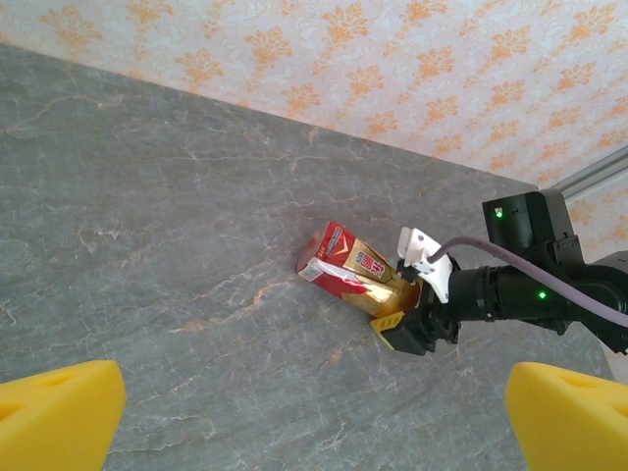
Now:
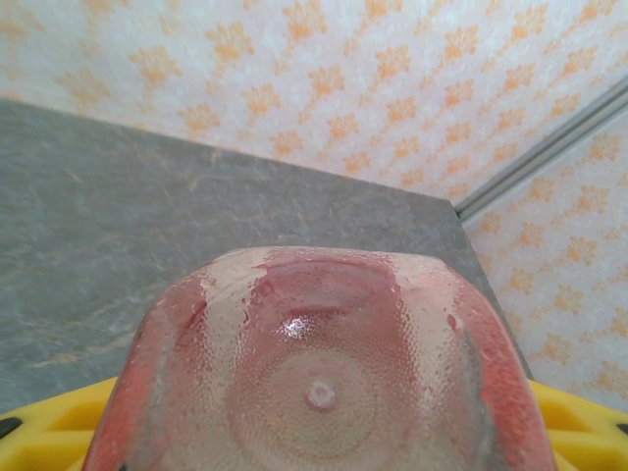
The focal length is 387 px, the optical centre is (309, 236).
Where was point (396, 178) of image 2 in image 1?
[486, 161]
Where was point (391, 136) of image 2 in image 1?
[489, 119]
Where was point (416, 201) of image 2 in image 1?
[503, 185]
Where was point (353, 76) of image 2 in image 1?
[464, 58]
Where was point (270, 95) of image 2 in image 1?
[374, 76]
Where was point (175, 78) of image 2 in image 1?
[285, 59]
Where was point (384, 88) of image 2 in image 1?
[493, 71]
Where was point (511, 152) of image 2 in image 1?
[619, 139]
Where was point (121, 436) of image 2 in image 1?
on the gripper
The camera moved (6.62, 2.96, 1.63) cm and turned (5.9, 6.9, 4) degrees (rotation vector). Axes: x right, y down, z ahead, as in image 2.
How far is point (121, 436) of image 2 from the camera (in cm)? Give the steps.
In image 1: it moves with the camera, so can't triangulate
Depth ≈ 5.9 cm
